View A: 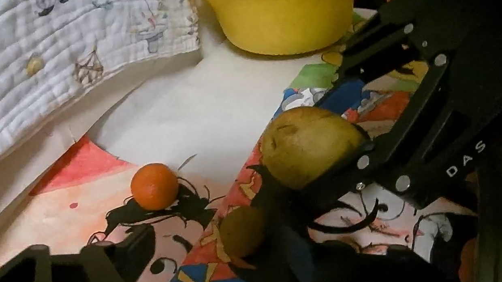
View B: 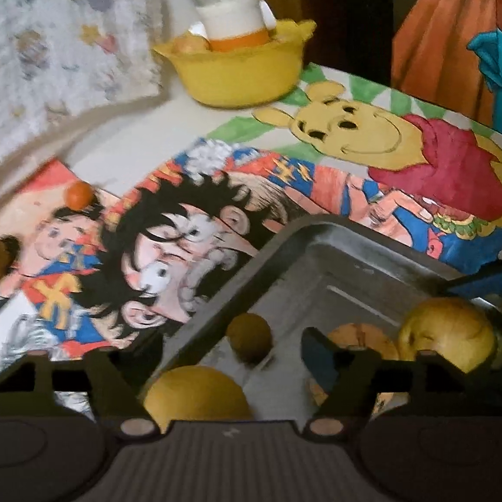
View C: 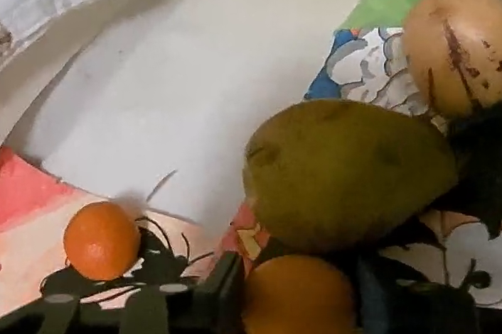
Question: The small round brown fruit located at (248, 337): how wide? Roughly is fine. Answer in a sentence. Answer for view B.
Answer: The small round brown fruit located at (248, 337) is roughly 26 mm across.

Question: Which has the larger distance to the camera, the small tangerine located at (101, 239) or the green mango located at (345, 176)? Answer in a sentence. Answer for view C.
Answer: For the small tangerine located at (101, 239) versus the green mango located at (345, 176), the deeper object is the small tangerine.

